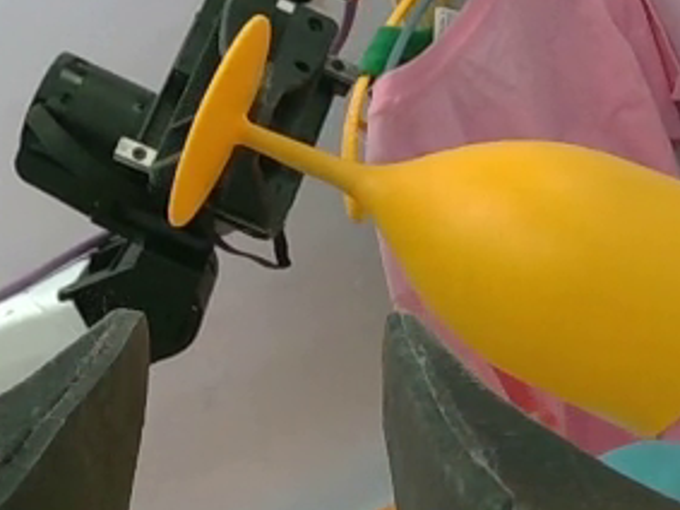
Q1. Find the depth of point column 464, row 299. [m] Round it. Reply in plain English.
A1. Roughly 0.29 meters from the viewpoint.

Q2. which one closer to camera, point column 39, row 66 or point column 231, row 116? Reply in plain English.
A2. That's point column 231, row 116.

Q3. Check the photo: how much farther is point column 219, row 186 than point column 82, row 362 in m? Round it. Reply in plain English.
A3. Depth difference is 0.26 meters.

